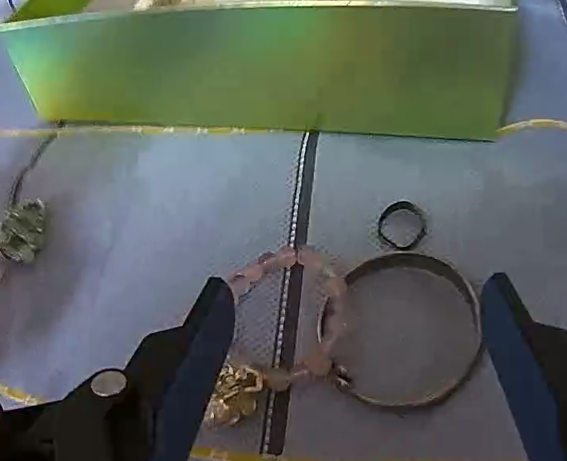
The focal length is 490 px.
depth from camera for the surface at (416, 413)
It's about 15.3 cm away.
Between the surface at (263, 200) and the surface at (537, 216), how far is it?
Somewhere around 12.1 cm.
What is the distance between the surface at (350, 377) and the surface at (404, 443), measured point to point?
~3.0 cm
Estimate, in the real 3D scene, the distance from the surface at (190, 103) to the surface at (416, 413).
Straight line: 18.1 cm.
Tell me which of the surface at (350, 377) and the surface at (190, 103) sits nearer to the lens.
I'd say the surface at (350, 377).
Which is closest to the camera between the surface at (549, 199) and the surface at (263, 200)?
The surface at (549, 199).
